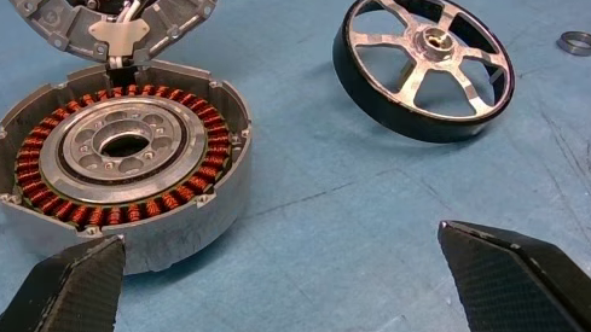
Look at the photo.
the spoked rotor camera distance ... 207 millimetres
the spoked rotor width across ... 80 millimetres
